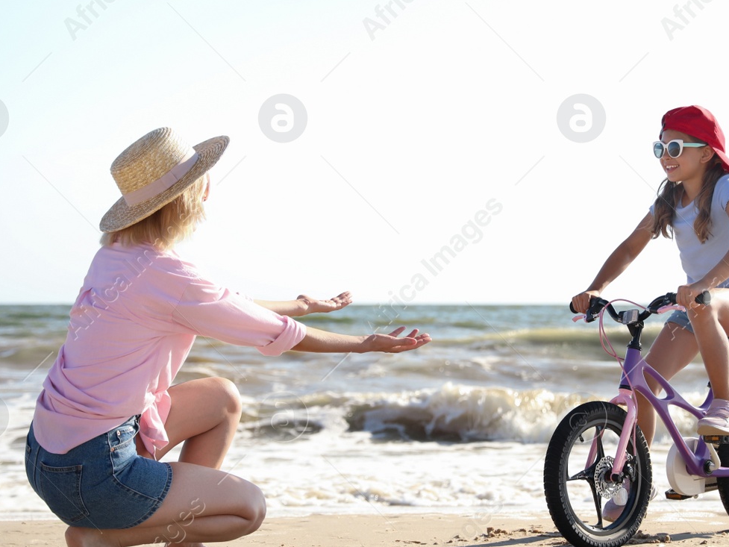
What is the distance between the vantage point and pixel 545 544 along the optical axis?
3754 mm

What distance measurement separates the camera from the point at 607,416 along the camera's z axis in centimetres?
353

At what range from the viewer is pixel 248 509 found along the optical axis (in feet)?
9.60

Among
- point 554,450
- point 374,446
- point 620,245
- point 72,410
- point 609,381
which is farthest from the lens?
point 609,381

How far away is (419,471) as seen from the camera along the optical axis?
615 cm

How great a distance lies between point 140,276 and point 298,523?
227 centimetres

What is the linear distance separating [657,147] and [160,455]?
8.10 ft

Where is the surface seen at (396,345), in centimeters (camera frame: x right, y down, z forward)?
(11, 24, 283)

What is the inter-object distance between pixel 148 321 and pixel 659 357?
91.0 inches

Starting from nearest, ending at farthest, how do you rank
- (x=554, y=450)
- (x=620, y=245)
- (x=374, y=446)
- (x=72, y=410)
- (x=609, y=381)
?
(x=72, y=410), (x=554, y=450), (x=620, y=245), (x=374, y=446), (x=609, y=381)

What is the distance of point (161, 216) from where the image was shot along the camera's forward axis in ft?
9.13

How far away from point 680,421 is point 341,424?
3469mm

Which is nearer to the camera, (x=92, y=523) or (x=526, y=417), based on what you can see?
(x=92, y=523)

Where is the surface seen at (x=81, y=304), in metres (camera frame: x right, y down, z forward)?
(-0.86, 0.09, 2.72)

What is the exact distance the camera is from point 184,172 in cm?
281

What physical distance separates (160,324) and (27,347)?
44.0 ft

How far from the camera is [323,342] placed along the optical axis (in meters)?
2.75

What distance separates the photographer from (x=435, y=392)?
9.64 meters

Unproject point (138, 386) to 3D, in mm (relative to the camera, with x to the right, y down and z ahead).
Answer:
(-694, 350, 2734)

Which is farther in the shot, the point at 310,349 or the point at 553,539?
the point at 553,539

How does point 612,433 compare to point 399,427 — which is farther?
point 399,427

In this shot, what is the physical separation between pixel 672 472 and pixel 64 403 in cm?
245

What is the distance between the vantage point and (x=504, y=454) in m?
6.96
